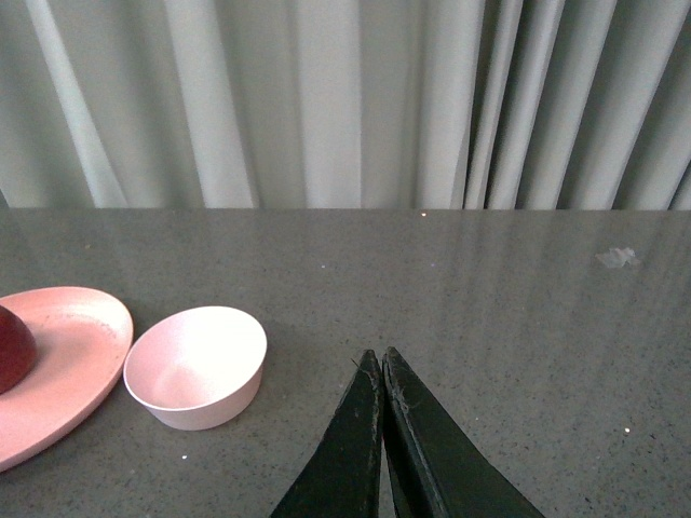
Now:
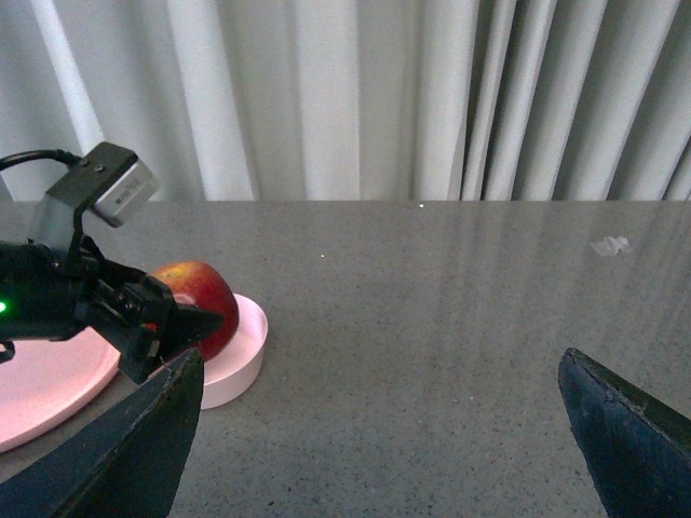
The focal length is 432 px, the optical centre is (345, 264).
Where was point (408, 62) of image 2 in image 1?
[411, 69]
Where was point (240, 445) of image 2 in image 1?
[237, 468]
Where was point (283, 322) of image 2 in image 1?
[282, 336]
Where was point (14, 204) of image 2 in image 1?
[10, 211]
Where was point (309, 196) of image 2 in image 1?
[309, 205]
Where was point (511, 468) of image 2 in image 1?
hidden
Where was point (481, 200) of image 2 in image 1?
[484, 209]
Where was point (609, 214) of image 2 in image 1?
[615, 224]
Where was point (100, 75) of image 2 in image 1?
[98, 81]
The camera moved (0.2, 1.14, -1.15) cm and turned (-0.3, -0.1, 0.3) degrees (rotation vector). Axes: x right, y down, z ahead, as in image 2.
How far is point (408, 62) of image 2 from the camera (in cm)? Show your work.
Same point in image 1: (411, 69)
Lens distortion: small
Without the rotation = (411, 69) rotated by (0.3, 0.1, -0.3) degrees = (411, 66)
Disparity in y = 66 − 62 = 4 px, too small to triangulate
Depth by eye ≈ 60.5 cm
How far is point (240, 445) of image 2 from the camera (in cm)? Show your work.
Same point in image 1: (237, 468)
Lens distortion: small
Without the rotation = (237, 468) rotated by (0.3, 0.1, -0.3) degrees = (239, 466)
Disparity in y = 466 − 445 = 21 px
Pixels from centre = 466 − 264 = 202 px
Depth = (focal length × move down − pixels from centre × move ahead) ÷ disparity = (432 × 1.14 − 202 × (-1.15)) ÷ 21 = (492.48 − (-232.3)) ÷ 21 = 724.78 ÷ 21 = 34.5 cm
